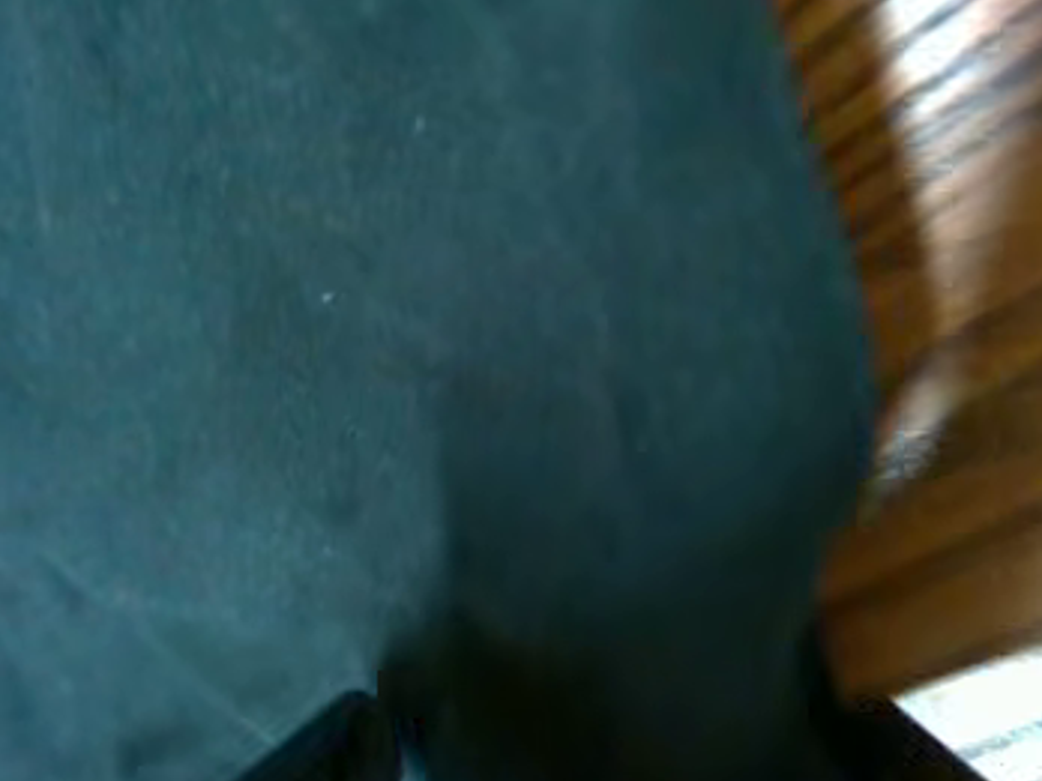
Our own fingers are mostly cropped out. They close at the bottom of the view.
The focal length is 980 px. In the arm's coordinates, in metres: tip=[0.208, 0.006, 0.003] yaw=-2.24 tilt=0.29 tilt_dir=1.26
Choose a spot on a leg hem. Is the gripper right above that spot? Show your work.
Leg hem: at (648, 602)
Spot straight below the gripper: (614, 723)
Offset right in the picture ≈ 0.002 m
Offset up in the picture ≈ 0.014 m
Picture right, in the arm's axes = (cos(yaw), sin(yaw)) = (cos(-2.24), sin(-2.24)) = (-0.620, -0.784)
Picture up, in the arm's axes = (-sin(yaw), cos(yaw)) = (0.784, -0.620)
Move = offset right × picture right + offset up × picture up = 0.002 × (-0.620, -0.784) + 0.014 × (0.784, -0.620) = (0.010, -0.010) m
New position = tip + move = (0.208, 0.006) + (0.010, -0.010) = (0.218, -0.004) m
Distance to move = √(0.010² + (-0.010)²) = 0.014 m
Lined up (within 0.02 m)? 0.014 < 0.02, so yes
